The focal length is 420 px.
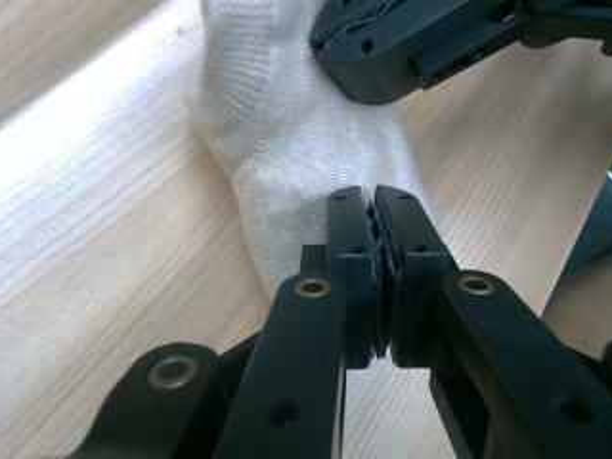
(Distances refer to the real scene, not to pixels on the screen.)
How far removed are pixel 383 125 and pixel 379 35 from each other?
0.083 feet

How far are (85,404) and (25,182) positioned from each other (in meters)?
0.058

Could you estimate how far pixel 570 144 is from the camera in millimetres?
173

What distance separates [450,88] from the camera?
0.159 metres

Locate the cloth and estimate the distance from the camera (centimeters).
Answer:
(299, 144), 10.3 centimeters

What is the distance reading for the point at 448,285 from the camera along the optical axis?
68mm

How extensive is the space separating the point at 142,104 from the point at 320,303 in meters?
0.089

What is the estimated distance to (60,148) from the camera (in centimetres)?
11.5

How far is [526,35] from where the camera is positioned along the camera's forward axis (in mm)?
83

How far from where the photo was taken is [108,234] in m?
0.115

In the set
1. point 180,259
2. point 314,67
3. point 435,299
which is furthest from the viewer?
point 180,259

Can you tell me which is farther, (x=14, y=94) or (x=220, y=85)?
(x=14, y=94)

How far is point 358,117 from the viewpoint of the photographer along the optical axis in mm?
104

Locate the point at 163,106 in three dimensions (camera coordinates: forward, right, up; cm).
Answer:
(12.5, -4.2, 3.6)

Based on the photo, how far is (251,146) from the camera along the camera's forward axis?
0.103 meters

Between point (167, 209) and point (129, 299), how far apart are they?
0.086 feet

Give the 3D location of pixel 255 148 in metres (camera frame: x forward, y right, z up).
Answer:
(0.103, -0.012, 0.020)

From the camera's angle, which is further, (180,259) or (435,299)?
(180,259)
